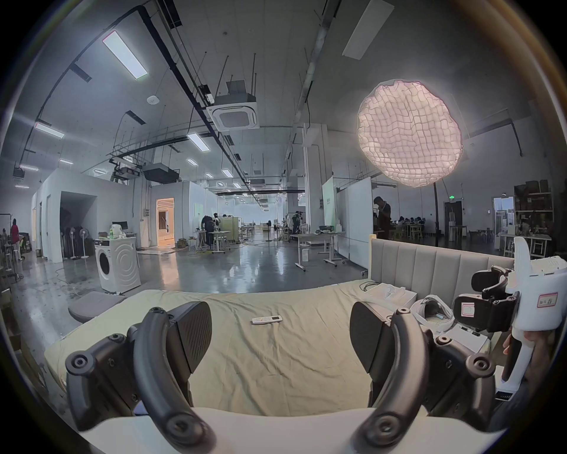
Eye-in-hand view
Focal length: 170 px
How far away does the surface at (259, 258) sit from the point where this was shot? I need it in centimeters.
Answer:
Maybe 473.1 cm.
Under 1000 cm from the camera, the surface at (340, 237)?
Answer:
Yes
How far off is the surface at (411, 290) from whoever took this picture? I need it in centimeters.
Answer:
That's 81.5 cm.
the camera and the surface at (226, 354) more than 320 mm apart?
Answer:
Yes
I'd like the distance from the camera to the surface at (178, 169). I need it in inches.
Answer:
The surface at (178, 169) sits about 254.8 in away.
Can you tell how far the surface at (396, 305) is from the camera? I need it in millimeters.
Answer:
I'd estimate 714 mm.
